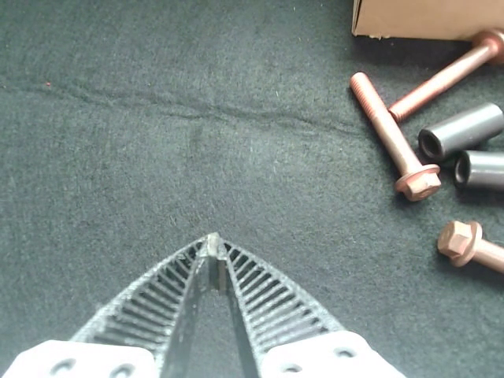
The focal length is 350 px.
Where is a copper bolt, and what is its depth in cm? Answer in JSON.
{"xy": [461, 242], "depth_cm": 13.9}
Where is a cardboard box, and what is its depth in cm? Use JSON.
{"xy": [379, 19], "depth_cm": 19.1}
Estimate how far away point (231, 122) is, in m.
0.183
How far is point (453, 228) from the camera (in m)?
0.143
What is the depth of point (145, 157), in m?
0.179
